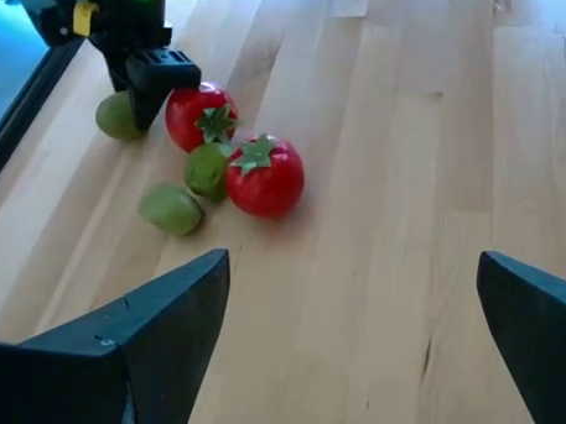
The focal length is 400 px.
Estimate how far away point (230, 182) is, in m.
0.33
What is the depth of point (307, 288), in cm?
32.6
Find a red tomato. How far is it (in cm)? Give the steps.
Location: (264, 177)
Edges: (253, 213), (278, 138)
Apparent size = sqrt((278 - 253)**2 + (213 - 138)**2) = 79 px
Physical size ~ 6.5 cm
Depth = focal length * physical size / apparent size = 400 * 6.5 / 79 = 32.9 cm
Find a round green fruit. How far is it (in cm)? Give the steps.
Location: (206, 162)
Edges: (203, 195), (210, 144)
Apparent size = sqrt((210 - 203)**2 + (195 - 144)**2) = 51 px
Physical size ~ 4.7 cm
Depth = focal length * physical size / apparent size = 400 * 4.7 / 51 = 36.9 cm
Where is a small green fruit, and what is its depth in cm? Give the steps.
Location: (170, 208)
Edges: (147, 192), (197, 227)
Apparent size = sqrt((197 - 147)**2 + (227 - 192)**2) = 61 px
Physical size ~ 5.2 cm
Depth = focal length * physical size / apparent size = 400 * 5.2 / 61 = 34.1 cm
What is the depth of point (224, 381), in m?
0.30
